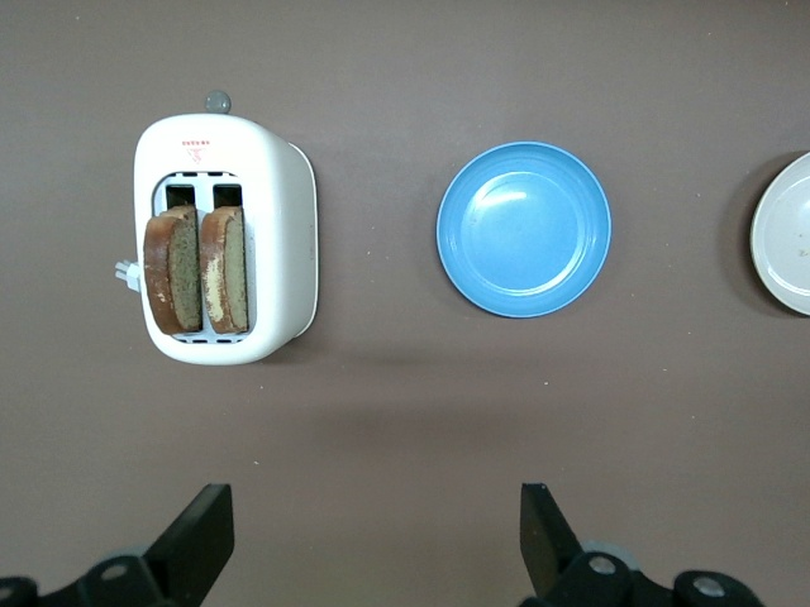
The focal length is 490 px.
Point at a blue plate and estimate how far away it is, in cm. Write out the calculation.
Position in the image: (524, 211)
Edges: (523, 142), (523, 316)
Apparent span = 316 - 142 = 174 px
Physical span ≈ 19.7 cm
Depth = focal length × physical span / apparent span = 490 × 19.7 / 174 = 55.5 cm
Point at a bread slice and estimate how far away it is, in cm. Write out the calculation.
Position in the image: (170, 239)
Edges: (167, 210), (175, 332)
Apparent span = √((175 - 167)² + (332 - 210)²) = 122 px
Physical span ≈ 9.9 cm
Depth = focal length × physical span / apparent span = 490 × 9.9 / 122 = 39.8 cm
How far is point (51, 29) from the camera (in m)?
0.549
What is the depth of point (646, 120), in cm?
55.5
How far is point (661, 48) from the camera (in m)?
0.544
